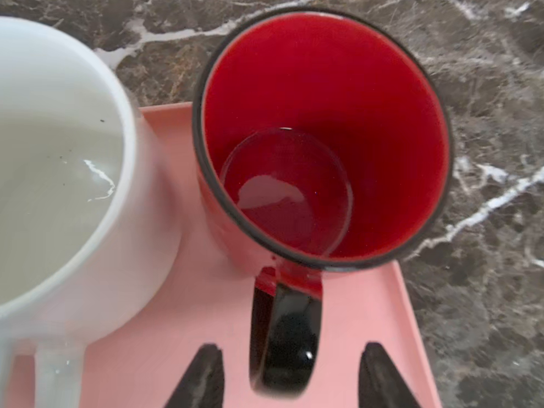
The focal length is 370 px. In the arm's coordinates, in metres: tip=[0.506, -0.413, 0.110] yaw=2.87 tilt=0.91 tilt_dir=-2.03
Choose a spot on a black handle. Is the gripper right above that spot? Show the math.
Black handle: pixel (286, 324)
Spot straight below the gripper: (279, 369)
Error right in the picture ≈ 0.001 m
Error up in the picture ≈ 0.011 m
Picture right, in the arm's axes = (cos(yaw), sin(yaw)) = (cos(2.87), sin(2.87)) = (-0.963, 0.268)
Picture up, in the arm's axes = (-sin(yaw), cos(yaw)) = (-0.268, -0.963)
Move = error right × picture right + error up × picture up = 0.001 × (-0.963, 0.268) + 0.011 × (-0.268, -0.963) = (-0.004, -0.010) m
Target = tip + move = (0.506, -0.413) + (-0.004, -0.010) = (0.502, -0.423) m
Distance to move = √((-0.004)² + (-0.010)²) = 0.011 m
Lined up (within 0.02 m)? 0.011 < 0.02, so yes
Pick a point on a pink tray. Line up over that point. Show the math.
Pink tray: pixel (119, 376)
Spot straight below the gripper: (279, 369)
Error right in the picture ≈ -0.052 m
Error up in the picture ≈ -0.006 m
Picture right, in the arm's axes = (cos(yaw), sin(yaw)) = (cos(2.87), sin(2.87)) = (-0.963, 0.268)
Picture up, in the arm's axes = (-sin(yaw), cos(yaw)) = (-0.268, -0.963)
Move = error right × picture right + error up × picture up = -0.052 × (-0.963, 0.268) + (-0.006) × (-0.268, -0.963) = (0.052, -0.008) m
Target = tip + move = (0.506, -0.413) + (0.052, -0.008) = (0.558, -0.421) m
Distance to move = √(0.052² + (-0.008)²) = 0.053 m
Already lined up (within 0.02 m)? 0.053 ≥ 0.02, so no
